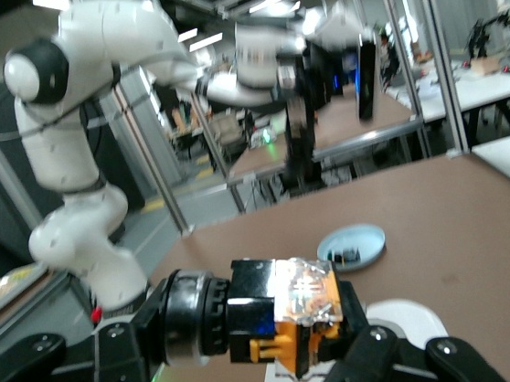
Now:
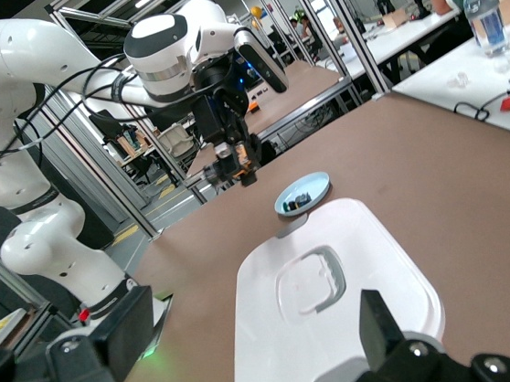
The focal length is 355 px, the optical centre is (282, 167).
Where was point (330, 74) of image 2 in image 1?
[401, 107]
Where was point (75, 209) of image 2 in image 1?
[116, 203]
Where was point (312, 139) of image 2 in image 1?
[371, 180]
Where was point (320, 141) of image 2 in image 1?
[379, 186]
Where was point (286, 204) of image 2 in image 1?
[331, 254]
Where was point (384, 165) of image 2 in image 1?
[453, 247]
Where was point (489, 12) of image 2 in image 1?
out of view
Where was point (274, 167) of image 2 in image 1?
[323, 200]
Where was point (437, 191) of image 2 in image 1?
out of view
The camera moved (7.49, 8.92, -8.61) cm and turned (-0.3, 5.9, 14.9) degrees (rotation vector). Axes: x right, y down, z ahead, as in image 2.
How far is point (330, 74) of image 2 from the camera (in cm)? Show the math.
Same point in image 1: (401, 107)
Lens distortion: small
Without the rotation = (401, 107) rotated by (0.3, -5.9, -14.9) degrees = (343, 83)
Parallax in x = 343 − 330 = 13 px
Pixels from centre = 343 − 282 = 61 px
Depth = (focal length × move right − pixels from centre × move ahead) ÷ parallax = (355 × 7.49 − 61 × (-8.61)) ÷ 13 = (2658.95 − (-525.21)) ÷ 13 = 3184.16 ÷ 13 = 244.9 cm
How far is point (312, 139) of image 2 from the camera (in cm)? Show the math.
Same point in image 1: (371, 180)
Lens distortion: small
Without the rotation = (371, 180) rotated by (0.3, -5.9, -14.9) degrees = (333, 160)
Parallax in x = 333 − 312 = 21 px
Pixels from centre = 333 − 282 = 51 px
Depth = (focal length × move right − pixels from centre × move ahead) ÷ parallax = (355 × 7.49 − 51 × (-8.61)) ÷ 21 = (2658.95 − (-439.11)) ÷ 21 = 3098.06 ÷ 21 = 147.5 cm
